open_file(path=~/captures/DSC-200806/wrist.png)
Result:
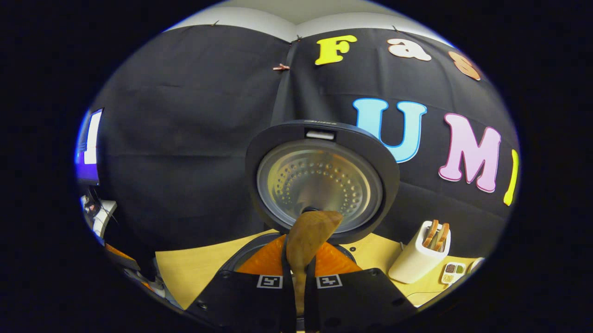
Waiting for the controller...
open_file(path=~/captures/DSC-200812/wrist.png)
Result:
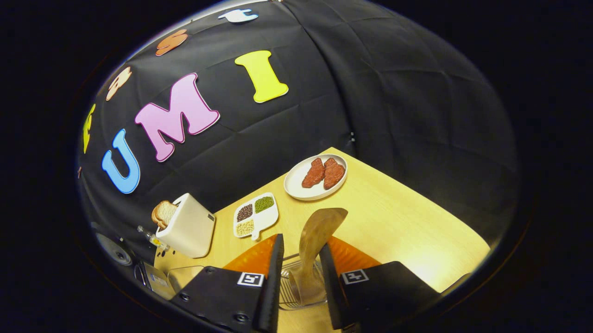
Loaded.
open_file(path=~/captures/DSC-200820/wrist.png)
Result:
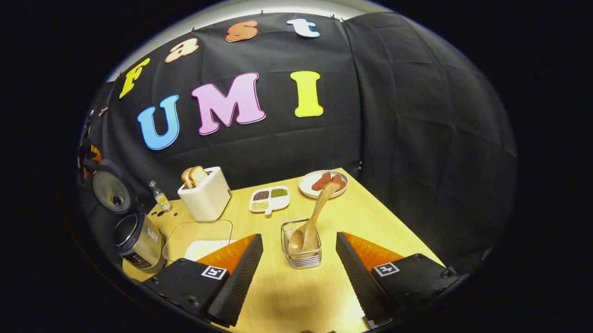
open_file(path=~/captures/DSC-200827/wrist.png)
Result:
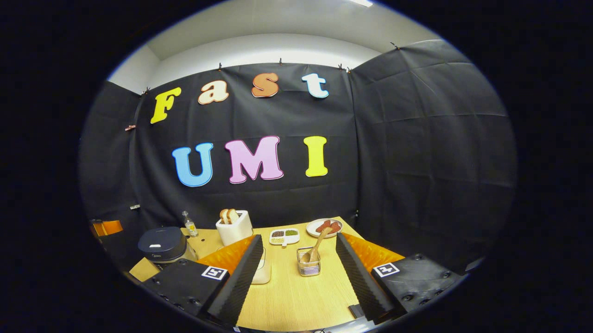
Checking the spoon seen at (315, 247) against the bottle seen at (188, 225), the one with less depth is the spoon.
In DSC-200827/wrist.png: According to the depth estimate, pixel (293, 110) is 100 cm from the camera.
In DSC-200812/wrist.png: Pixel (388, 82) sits 43 cm from the camera.
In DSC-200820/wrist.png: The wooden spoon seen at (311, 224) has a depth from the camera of 27 cm.
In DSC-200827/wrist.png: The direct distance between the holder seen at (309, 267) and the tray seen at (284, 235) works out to 35 cm.
